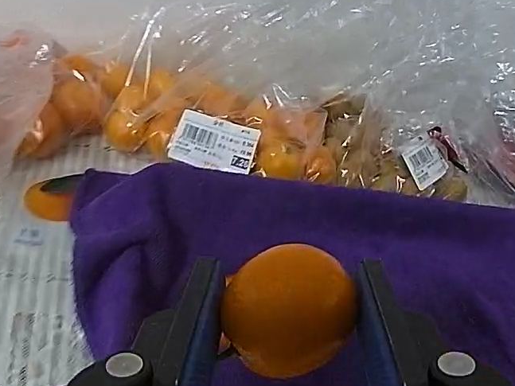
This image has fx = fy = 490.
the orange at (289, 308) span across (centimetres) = 3.1
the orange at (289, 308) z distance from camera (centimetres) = 10.5
